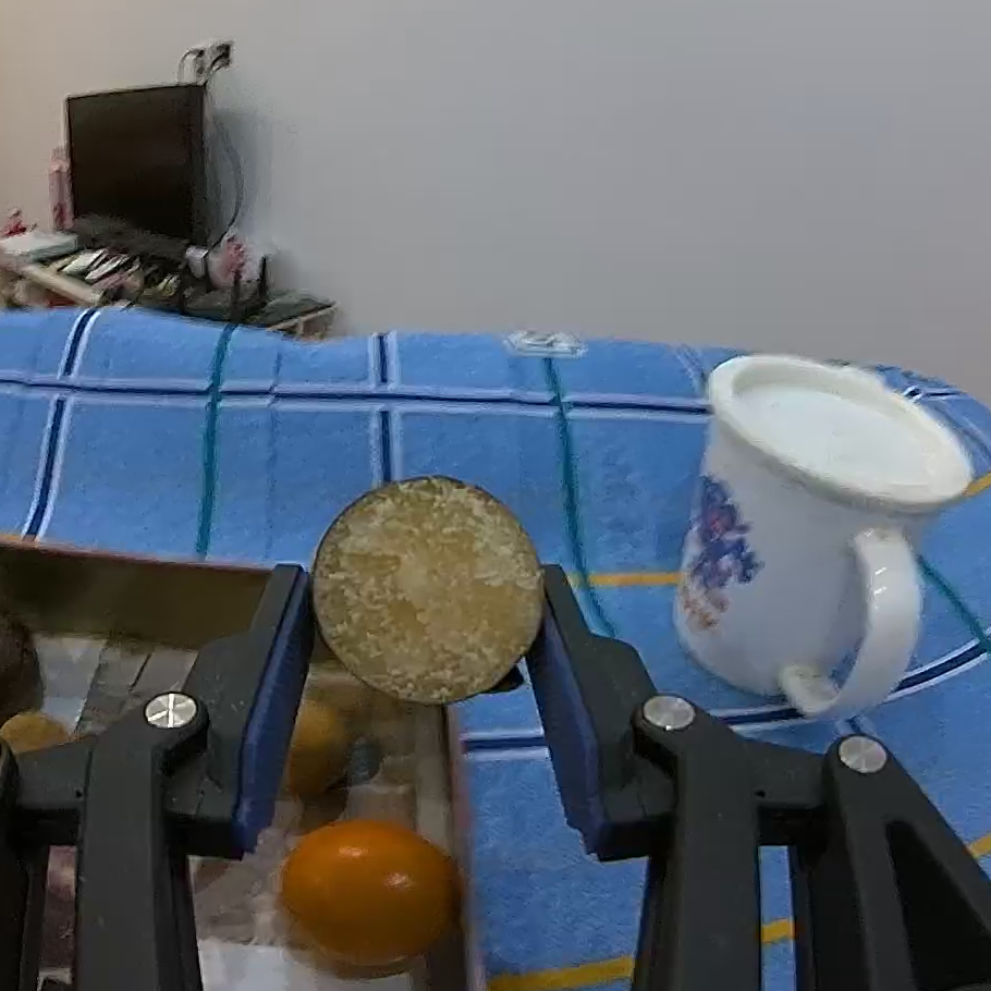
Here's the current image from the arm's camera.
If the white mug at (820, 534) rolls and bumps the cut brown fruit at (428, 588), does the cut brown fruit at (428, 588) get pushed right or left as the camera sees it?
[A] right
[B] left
[B]
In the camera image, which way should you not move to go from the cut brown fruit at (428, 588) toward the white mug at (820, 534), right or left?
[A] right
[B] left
[B]
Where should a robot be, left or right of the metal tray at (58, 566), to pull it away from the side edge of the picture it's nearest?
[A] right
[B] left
[A]
